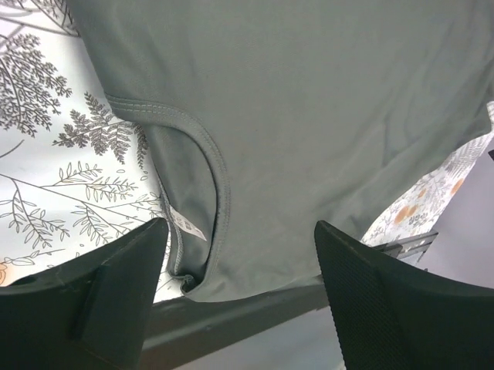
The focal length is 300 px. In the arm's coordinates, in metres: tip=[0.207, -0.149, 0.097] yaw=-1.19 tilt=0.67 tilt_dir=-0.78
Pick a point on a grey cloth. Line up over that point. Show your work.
Grey cloth: at (289, 113)
Where the gripper would land: (167, 155)
Offset right in the picture ≈ 0.108 m
Offset up in the picture ≈ 0.005 m
Picture right, in the arm's axes = (cos(yaw), sin(yaw)) = (cos(-1.19), sin(-1.19)) = (0.372, -0.928)
Picture up, in the arm's axes = (-sin(yaw), cos(yaw)) = (0.928, 0.372)
Move = offset right × picture right + offset up × picture up = 0.108 × (0.372, -0.928) + 0.005 × (0.928, 0.372) = (0.045, -0.098) m
Goal = tip + move = (0.207, -0.149) + (0.045, -0.098) = (0.252, -0.247) m
Length of the move = √(0.045² + (-0.098)²) = 0.108 m
Lined up already (within 0.02 m)? 0.108 ≥ 0.02, so no
